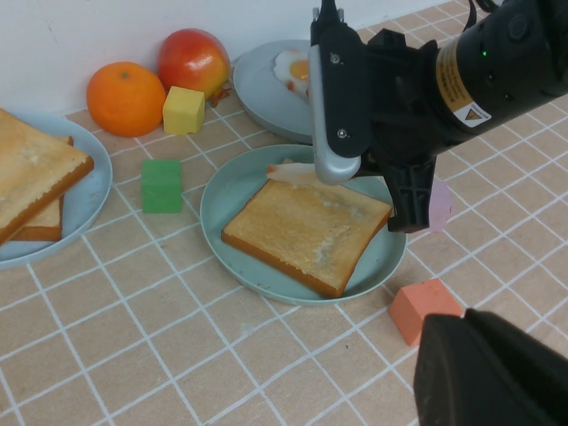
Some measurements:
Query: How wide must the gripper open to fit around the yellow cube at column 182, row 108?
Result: 4.2 cm.
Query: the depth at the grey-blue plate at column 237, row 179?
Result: 51.9 cm.
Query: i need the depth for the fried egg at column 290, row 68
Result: 65.1 cm.
